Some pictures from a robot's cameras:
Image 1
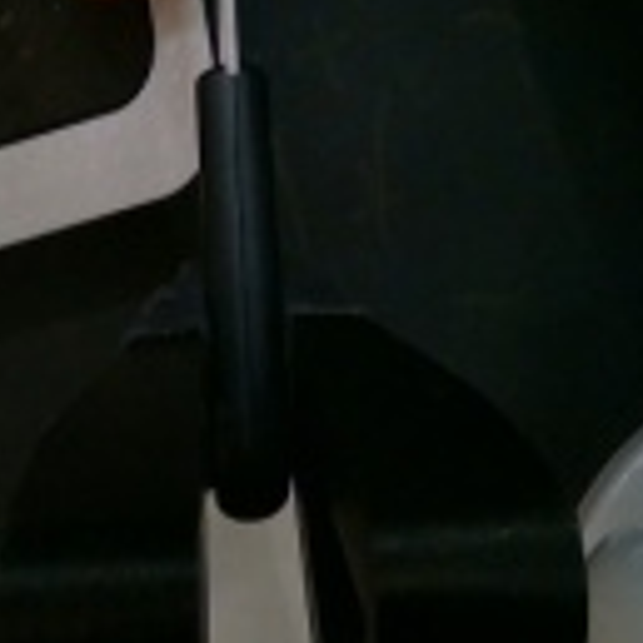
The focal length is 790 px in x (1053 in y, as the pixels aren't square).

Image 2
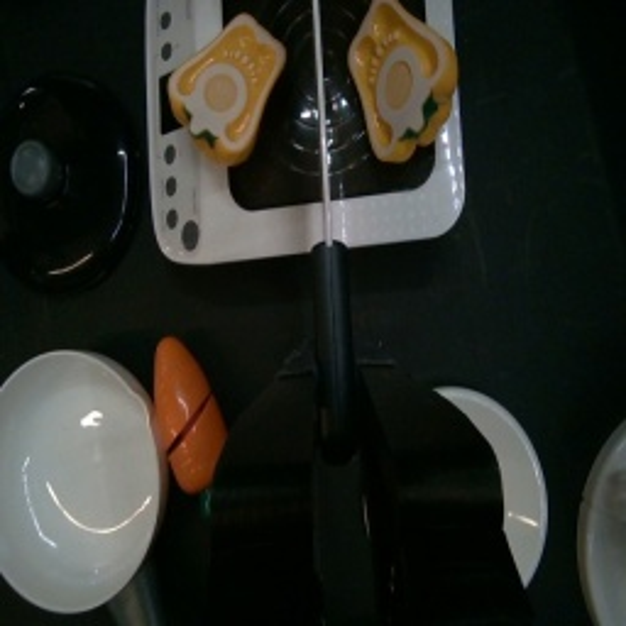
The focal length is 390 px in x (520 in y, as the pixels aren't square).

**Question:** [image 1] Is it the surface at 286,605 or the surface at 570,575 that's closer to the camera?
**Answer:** surface at 570,575

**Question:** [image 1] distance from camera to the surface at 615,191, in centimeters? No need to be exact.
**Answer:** 24

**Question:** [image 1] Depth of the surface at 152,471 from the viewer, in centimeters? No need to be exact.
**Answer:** 8

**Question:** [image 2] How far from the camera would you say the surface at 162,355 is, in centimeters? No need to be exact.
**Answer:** 22

